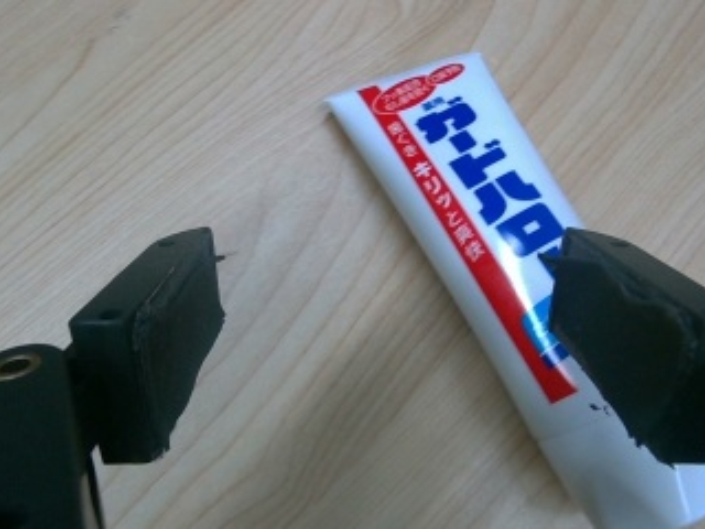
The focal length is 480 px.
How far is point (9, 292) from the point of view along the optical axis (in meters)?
0.154

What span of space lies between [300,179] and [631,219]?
0.114 metres

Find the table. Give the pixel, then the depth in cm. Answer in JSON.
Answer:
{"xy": [104, 133], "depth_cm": 17.3}

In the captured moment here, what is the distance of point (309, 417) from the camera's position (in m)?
0.142

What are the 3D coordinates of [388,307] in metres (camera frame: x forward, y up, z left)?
(0.152, -0.014, -0.011)

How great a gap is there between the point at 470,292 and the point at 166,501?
10.5 centimetres

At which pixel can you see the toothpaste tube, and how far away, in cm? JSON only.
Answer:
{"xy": [499, 265], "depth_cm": 13.4}

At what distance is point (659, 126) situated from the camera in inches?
6.82

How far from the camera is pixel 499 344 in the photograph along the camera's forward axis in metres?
0.134

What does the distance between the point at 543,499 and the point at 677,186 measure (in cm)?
11.5

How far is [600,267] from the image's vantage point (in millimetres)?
87

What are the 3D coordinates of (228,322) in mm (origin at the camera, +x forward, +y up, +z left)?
(151, -18, 39)

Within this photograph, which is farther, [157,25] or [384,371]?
[157,25]

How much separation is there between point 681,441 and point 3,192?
0.666 ft

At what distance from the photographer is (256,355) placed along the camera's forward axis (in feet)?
0.483

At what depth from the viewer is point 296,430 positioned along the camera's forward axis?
0.462 ft

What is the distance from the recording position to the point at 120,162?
170mm

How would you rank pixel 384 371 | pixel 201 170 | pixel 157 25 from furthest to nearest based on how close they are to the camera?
pixel 157 25
pixel 201 170
pixel 384 371

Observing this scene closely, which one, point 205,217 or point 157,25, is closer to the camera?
point 205,217
